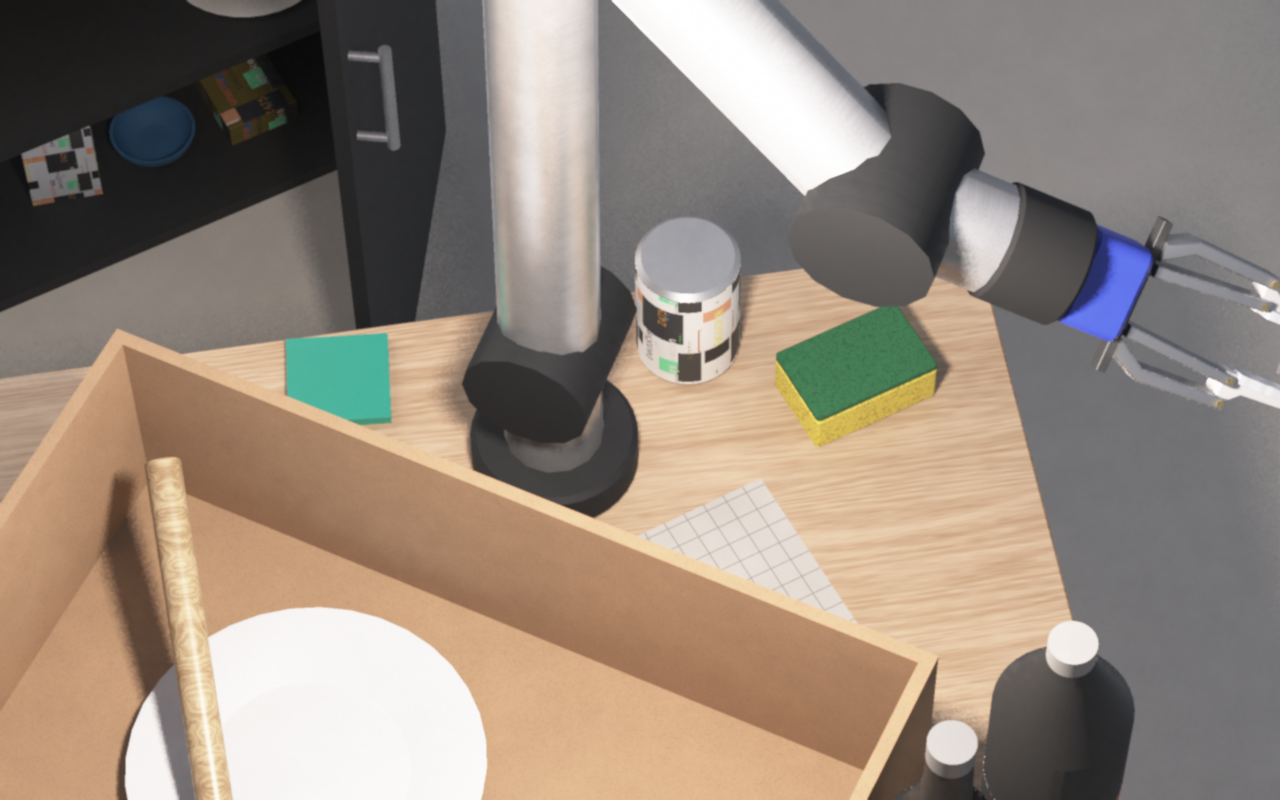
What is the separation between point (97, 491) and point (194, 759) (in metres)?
0.22

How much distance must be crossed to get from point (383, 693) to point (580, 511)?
19.3 cm

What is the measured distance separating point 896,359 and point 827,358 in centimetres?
4.9

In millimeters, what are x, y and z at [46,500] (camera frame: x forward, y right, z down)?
(2694, -395, 67)

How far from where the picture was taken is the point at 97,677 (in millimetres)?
2769

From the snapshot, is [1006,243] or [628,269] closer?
[1006,243]

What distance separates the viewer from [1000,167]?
3989 mm

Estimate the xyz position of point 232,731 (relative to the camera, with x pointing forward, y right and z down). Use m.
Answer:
(2.740, -0.275, 0.224)

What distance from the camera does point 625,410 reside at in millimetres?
2849

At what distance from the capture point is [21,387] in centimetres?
290.7

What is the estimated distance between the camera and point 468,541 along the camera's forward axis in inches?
107.04

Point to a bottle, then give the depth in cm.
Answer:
[1059,723], 244.6 cm

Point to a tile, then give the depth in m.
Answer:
[342,376], 2.900 m

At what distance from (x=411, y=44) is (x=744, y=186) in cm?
43.6

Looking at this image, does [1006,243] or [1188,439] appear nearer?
[1006,243]

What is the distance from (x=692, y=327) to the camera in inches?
111.76

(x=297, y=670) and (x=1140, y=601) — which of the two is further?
(x=1140, y=601)

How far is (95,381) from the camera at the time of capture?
2703 millimetres

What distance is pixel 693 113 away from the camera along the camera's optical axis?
4030 mm
